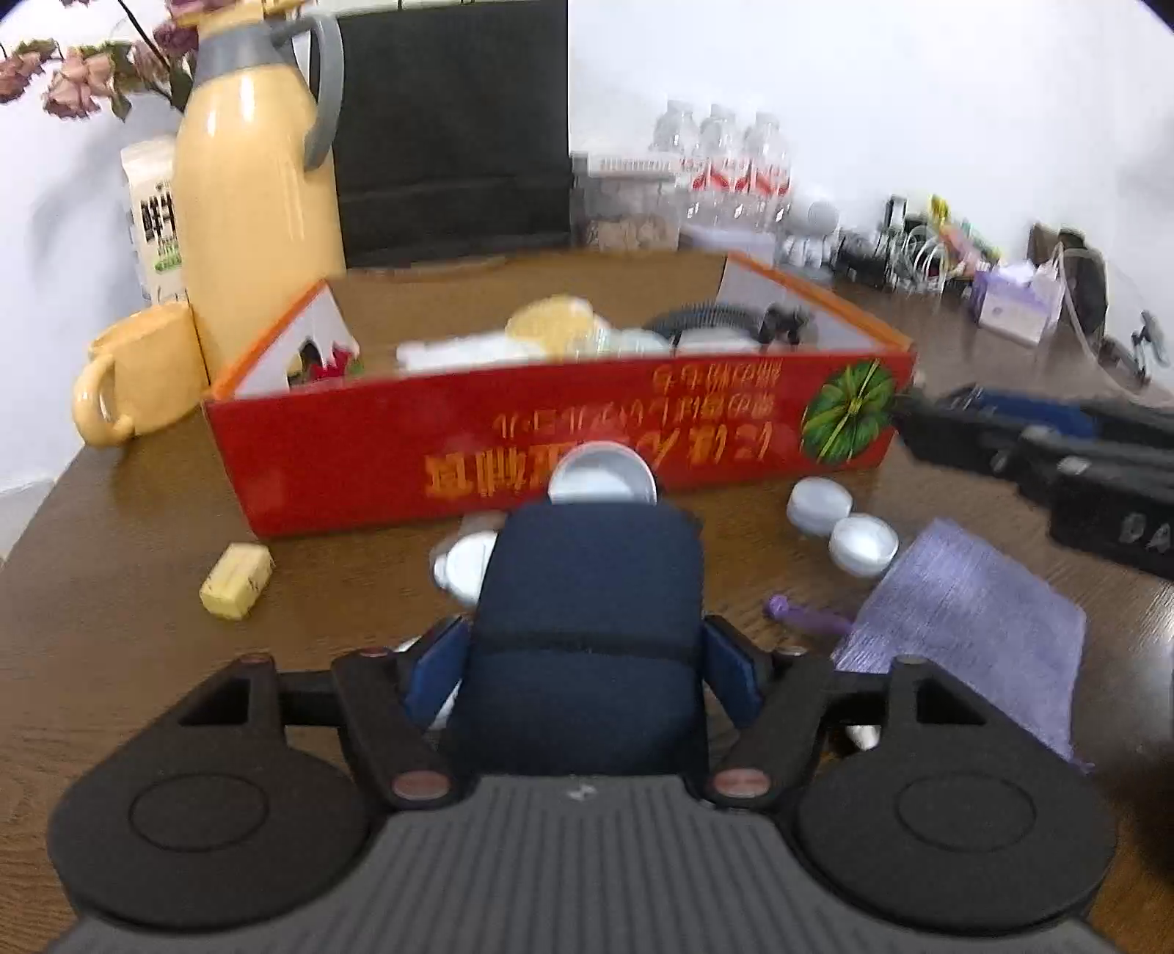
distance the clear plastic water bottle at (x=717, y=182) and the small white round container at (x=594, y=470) 54.7 cm.
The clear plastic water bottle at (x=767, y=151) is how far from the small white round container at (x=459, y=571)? 67.3 cm.
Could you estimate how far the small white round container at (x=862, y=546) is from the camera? 20.7 cm.
